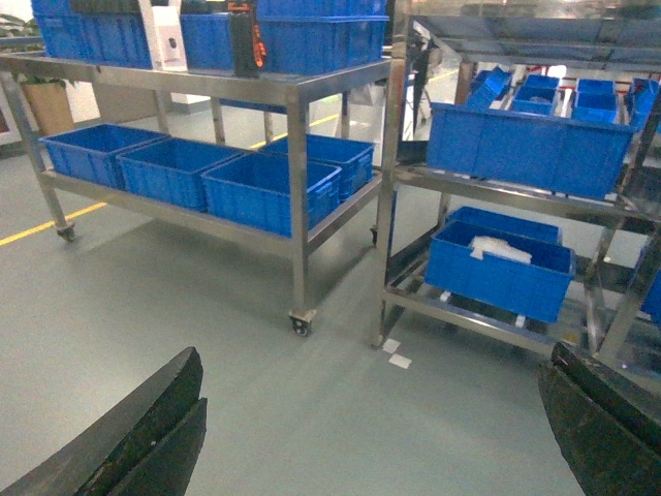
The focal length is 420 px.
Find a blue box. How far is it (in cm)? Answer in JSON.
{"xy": [531, 289], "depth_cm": 125.0}
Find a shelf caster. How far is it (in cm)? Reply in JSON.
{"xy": [67, 233], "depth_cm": 217.5}
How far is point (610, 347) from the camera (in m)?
1.089
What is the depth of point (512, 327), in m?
1.239
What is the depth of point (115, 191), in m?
1.759
